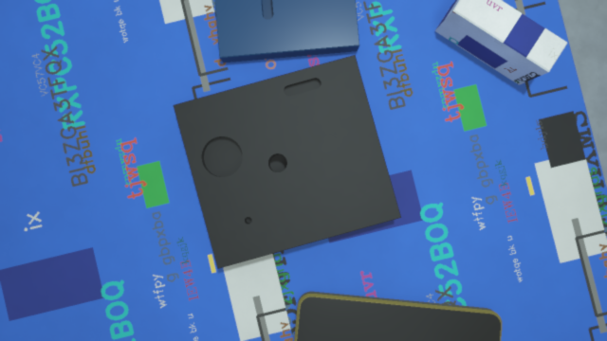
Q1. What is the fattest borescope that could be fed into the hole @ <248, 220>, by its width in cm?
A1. Approximately 0.5 cm

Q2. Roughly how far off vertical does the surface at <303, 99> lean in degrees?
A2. Approximately 90°

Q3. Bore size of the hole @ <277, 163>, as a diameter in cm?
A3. Approximately 1.3 cm

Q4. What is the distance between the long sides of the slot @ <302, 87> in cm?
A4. Approximately 0.8 cm

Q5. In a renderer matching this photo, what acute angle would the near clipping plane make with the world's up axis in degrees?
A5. Approximately 89°

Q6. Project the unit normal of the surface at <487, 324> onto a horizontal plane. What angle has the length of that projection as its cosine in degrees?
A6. Approximately 90°

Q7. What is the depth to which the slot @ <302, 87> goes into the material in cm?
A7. Approximately 0.5 cm

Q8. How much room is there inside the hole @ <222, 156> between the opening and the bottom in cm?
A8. Approximately 0.6 cm

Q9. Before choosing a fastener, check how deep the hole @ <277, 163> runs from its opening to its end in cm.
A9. Approximately 1.6 cm

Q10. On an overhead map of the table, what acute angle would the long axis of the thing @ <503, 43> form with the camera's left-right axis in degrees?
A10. Approximately 33°

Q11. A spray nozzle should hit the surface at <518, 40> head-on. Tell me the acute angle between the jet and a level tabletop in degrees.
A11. Approximately 90°

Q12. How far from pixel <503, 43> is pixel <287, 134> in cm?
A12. Approximately 15.4 cm

